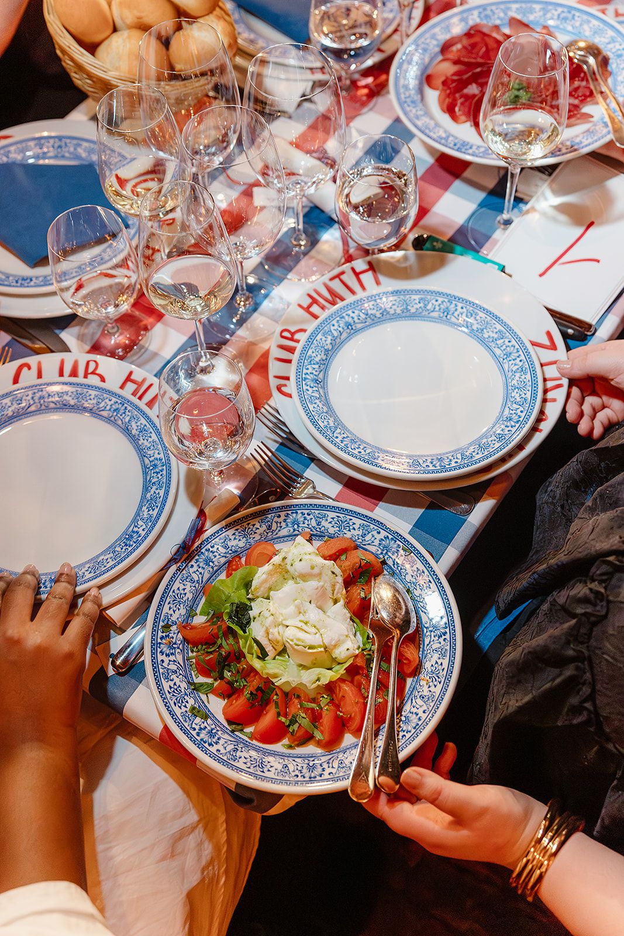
camera-to-silver serving spoon seen at (368, 731) distance: 84.6cm.
width of the stacked dinner plate seen at (418, 371): 27.7cm.
viewer distance to the wine glass with white wine seen at (525, 106): 111.1cm.
width (the blue and white floral plate seen at (274, 757)): 25.2cm.
the silver serving spoon seen at (368, 731) end-to-end length: 17.4cm.
width of the wine glass with white wine seen at (525, 106): 8.4cm.
